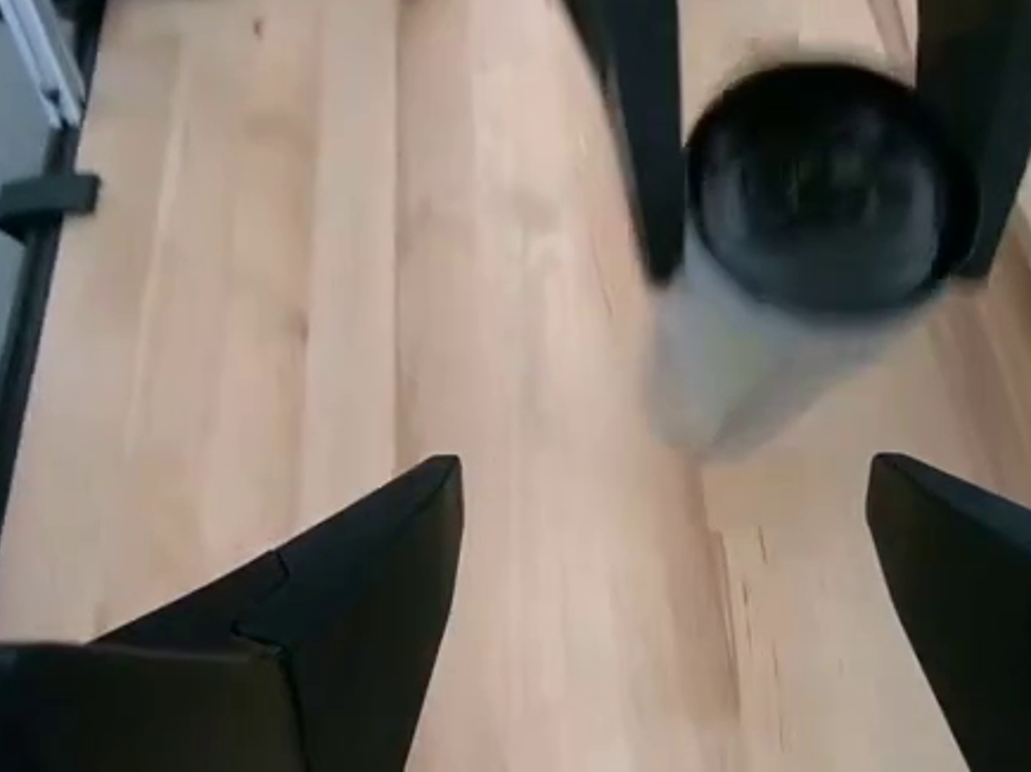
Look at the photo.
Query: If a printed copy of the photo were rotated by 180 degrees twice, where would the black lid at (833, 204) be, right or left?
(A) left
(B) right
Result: (B)
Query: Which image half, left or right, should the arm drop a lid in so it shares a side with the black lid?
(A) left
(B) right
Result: (B)
